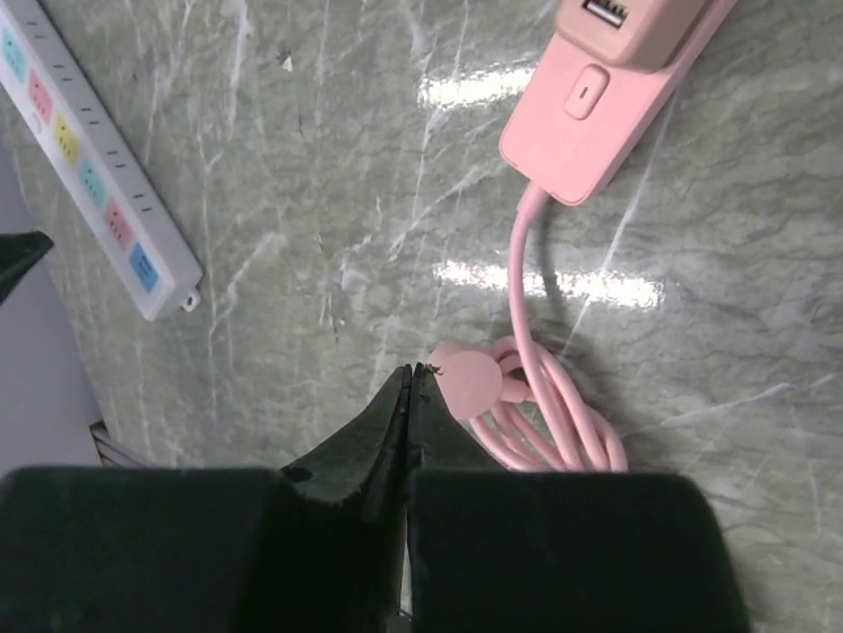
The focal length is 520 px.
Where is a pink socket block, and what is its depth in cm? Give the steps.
Position in the image: (569, 152)
Edges: (556, 36), (659, 109)
Span in pixels = √((659 - 556)² + (109 - 36)²) = 126 px
Real span ≈ 4.5 cm
Distance = focal length × real span / span in pixels = 520 × 4.5 / 126 = 18.6 cm
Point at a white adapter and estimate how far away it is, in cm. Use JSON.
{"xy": [109, 187], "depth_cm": 41.7}
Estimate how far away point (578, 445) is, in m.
0.24
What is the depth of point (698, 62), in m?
0.18
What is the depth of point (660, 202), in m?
0.21
